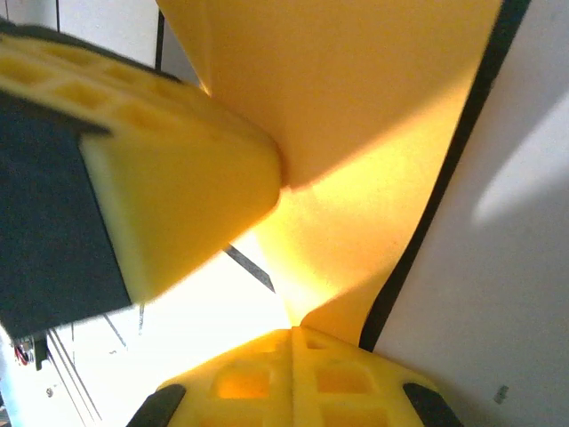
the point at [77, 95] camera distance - 68 mm
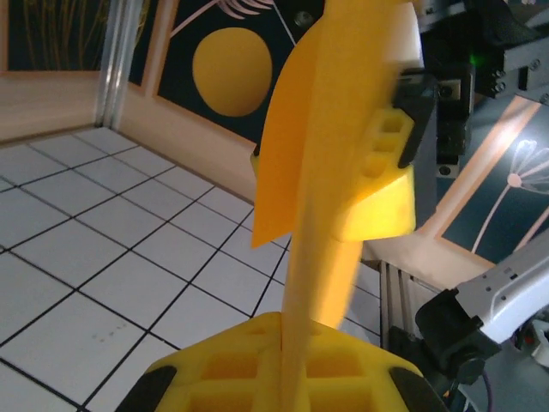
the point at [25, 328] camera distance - 341 mm
